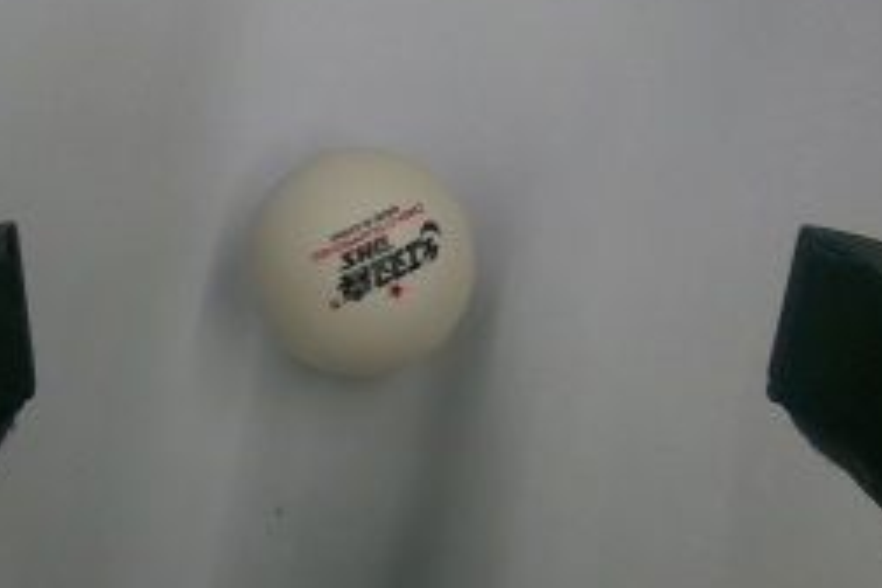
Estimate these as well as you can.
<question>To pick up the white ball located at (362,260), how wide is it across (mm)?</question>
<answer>approx. 37 millimeters</answer>
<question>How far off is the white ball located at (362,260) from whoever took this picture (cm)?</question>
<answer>approx. 11.9 centimeters</answer>
